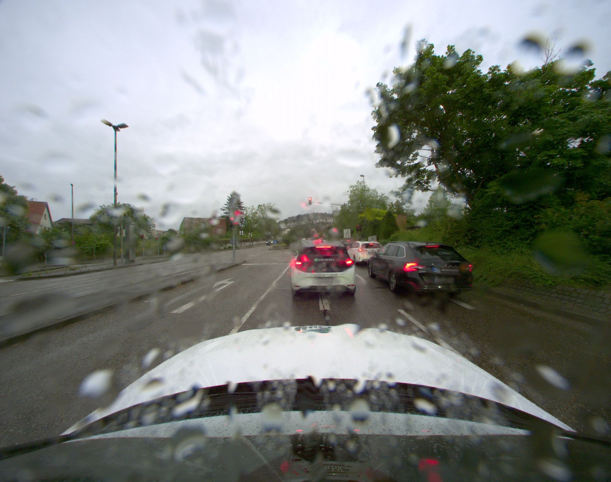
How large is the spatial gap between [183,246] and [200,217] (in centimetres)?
4010

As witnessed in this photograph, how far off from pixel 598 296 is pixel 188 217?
82.8m

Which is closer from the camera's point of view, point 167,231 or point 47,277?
point 47,277

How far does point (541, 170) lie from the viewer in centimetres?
711

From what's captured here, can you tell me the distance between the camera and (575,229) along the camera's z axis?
6.39 metres

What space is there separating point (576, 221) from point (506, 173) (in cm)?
487

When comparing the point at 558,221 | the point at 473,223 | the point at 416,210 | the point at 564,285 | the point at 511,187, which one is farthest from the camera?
the point at 416,210

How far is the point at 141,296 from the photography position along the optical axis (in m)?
6.15

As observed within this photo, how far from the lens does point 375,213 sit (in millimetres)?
48427

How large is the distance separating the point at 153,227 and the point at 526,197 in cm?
8605

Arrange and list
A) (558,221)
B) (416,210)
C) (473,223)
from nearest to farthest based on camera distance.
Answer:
(558,221) < (473,223) < (416,210)

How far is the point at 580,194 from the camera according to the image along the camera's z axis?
22.9 feet

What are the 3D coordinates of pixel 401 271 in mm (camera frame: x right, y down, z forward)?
(2320, 786, 5809)

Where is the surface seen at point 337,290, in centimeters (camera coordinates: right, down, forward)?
(72, 129, 592)

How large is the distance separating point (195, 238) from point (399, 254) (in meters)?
42.6

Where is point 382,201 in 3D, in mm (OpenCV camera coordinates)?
(17888, -9291, 56165)

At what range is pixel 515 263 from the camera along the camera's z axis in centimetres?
691

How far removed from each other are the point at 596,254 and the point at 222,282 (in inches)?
436

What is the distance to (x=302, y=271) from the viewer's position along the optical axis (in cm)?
586

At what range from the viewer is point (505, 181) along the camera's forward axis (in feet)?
27.6

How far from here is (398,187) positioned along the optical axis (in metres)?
15.9

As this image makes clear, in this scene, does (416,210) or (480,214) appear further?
(416,210)
